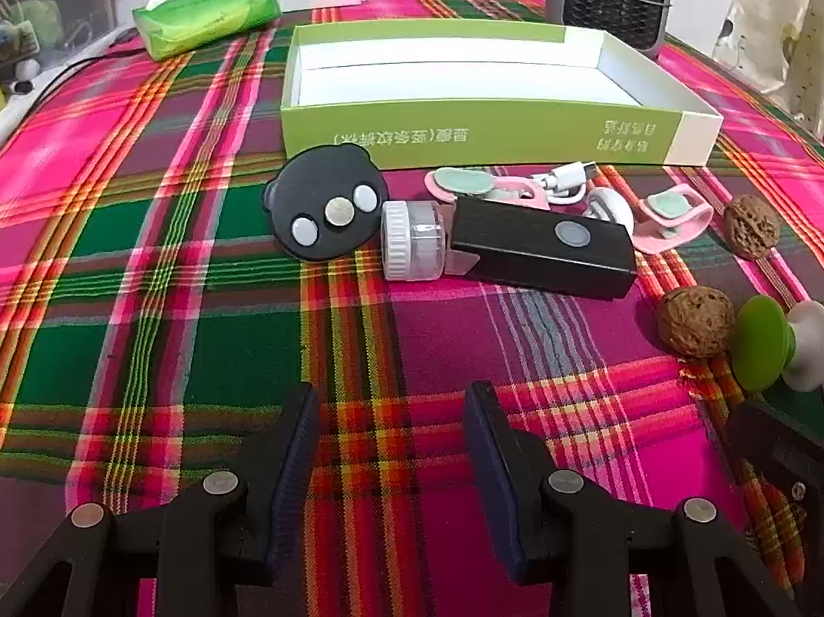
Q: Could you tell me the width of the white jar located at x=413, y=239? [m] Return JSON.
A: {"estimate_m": 0.020}
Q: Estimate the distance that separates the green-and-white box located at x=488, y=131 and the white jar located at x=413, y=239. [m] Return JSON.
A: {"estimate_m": 0.084}
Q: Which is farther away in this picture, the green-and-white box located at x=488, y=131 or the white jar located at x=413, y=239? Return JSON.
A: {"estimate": "green-and-white box"}
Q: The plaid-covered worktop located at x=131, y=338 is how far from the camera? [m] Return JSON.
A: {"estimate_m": 0.142}
